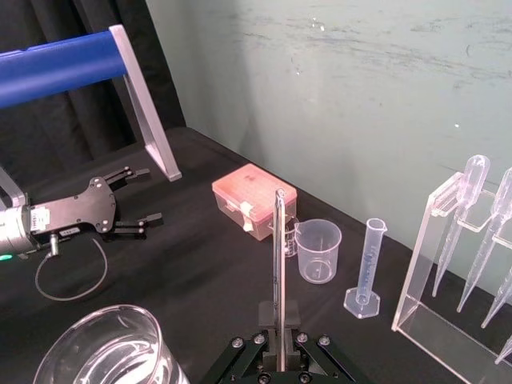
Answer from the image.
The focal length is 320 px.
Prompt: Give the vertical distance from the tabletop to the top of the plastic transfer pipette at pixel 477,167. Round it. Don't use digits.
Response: Twenty-two centimetres.

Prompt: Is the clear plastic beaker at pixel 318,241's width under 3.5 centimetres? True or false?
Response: False.

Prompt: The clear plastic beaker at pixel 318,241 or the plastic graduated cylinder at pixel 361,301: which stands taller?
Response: The plastic graduated cylinder.

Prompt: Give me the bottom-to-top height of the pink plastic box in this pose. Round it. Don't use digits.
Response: Six centimetres.

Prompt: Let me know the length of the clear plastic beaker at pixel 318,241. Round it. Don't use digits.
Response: Eight centimetres.

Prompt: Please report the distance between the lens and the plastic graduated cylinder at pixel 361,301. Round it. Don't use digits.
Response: Thirty-seven centimetres.

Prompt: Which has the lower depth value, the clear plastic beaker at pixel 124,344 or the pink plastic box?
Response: The clear plastic beaker.

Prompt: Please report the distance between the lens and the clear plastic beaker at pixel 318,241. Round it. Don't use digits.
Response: Forty-two centimetres.

